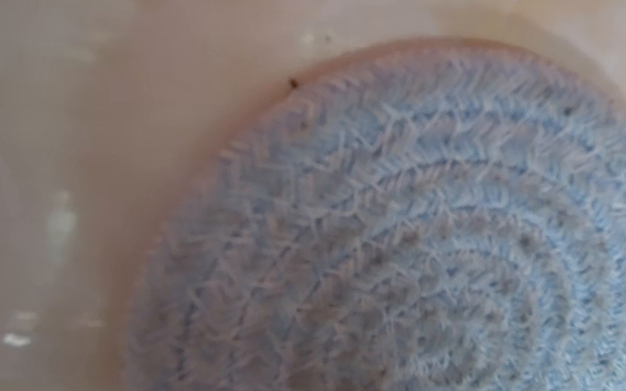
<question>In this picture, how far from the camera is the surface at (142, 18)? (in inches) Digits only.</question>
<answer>2.6</answer>
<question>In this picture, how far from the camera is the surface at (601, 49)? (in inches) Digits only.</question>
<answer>3.0</answer>
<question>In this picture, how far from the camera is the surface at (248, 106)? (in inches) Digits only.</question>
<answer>2.9</answer>
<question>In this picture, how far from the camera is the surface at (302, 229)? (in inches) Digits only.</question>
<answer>3.0</answer>
